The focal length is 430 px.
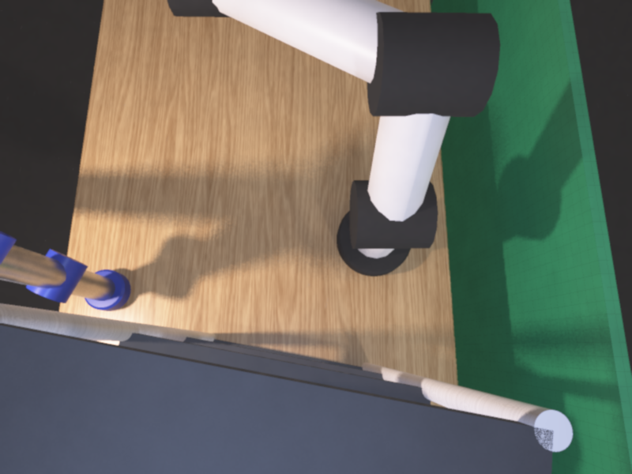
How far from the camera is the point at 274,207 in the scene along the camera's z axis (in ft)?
2.683

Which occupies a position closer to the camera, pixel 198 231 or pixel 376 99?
pixel 376 99

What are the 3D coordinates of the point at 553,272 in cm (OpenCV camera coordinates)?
(39.6, 6.0, 72.6)

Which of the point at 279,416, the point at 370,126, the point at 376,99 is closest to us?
the point at 279,416

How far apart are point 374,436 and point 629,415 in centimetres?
55.3

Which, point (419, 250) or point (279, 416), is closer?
point (279, 416)

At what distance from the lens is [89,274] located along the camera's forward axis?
2.144 ft

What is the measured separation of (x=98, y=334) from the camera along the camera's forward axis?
0.318 meters

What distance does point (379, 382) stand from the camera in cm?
37.7

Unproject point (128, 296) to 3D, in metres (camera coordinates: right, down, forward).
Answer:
(-0.328, 0.104, 0.760)

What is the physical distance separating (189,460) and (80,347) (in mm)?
71

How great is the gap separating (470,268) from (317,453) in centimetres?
97.1

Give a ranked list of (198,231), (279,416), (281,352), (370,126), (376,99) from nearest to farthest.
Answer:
(279,416) < (376,99) < (281,352) < (198,231) < (370,126)

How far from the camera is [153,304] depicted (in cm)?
76.7

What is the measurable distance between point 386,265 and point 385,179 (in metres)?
0.249

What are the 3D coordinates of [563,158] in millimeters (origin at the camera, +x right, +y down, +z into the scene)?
(399, -127, 702)

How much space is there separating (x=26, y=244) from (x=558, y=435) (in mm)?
1792

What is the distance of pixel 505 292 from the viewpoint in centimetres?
89.7

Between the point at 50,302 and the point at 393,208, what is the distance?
55.97 inches

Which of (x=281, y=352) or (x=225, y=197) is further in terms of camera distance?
(x=225, y=197)

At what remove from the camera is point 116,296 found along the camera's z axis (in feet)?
2.406

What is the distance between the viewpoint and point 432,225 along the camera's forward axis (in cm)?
60.1

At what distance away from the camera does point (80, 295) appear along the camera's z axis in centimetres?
65.6
